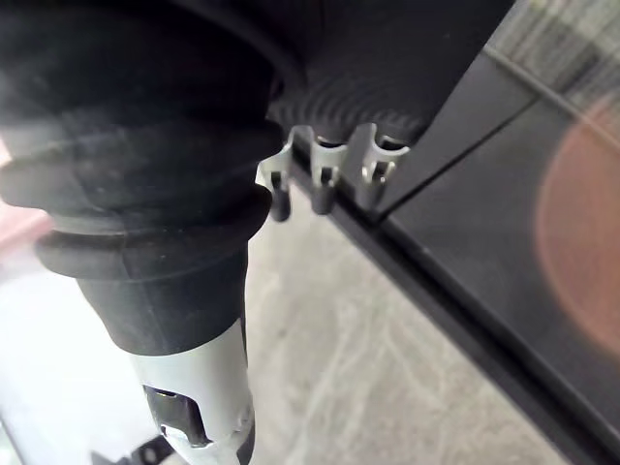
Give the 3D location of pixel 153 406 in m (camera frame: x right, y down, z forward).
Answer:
(-0.035, 0.039, 0.069)

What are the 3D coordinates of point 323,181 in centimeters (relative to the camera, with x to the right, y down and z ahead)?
(1.0, -3.2, 15.2)

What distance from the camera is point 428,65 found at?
2.74 inches

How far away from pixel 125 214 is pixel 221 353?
3.7cm

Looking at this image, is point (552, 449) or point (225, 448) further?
point (552, 449)

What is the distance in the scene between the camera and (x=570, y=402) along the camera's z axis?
7.80 inches

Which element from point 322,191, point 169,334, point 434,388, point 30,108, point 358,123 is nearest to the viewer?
point 30,108

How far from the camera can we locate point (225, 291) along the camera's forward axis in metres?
0.065

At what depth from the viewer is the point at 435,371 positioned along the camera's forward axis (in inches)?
7.49

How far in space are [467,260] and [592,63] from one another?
488 millimetres

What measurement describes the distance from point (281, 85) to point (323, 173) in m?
0.084

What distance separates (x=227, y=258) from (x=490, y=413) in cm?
21.0

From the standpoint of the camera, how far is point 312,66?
0.212 ft

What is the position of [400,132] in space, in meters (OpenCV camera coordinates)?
(0.034, -0.039, 0.102)

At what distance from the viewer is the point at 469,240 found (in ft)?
0.813

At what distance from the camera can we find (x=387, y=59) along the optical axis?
0.066 metres

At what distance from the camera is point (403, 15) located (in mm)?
56

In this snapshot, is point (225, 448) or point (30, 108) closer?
point (30, 108)

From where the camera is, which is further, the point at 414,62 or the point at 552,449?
the point at 552,449

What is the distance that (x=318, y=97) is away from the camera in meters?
0.077

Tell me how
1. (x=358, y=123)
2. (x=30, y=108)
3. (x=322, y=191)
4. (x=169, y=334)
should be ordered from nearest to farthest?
1. (x=30, y=108)
2. (x=169, y=334)
3. (x=358, y=123)
4. (x=322, y=191)

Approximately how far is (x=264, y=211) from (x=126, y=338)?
1.57 inches
